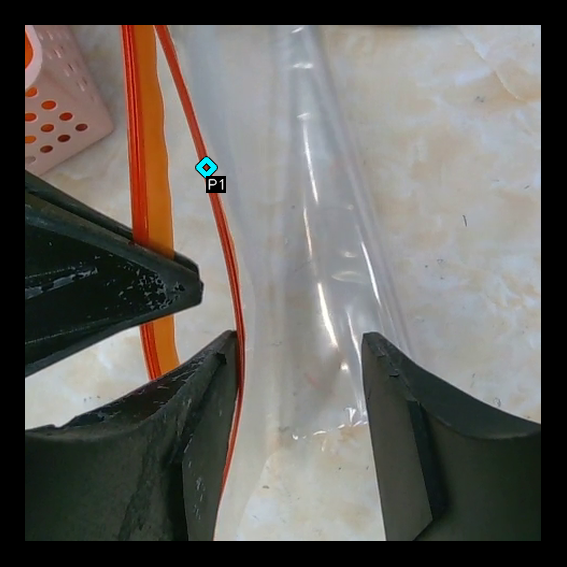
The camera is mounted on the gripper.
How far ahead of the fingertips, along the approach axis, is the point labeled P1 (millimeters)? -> About 174 mm.
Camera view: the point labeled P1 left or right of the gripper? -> Left.
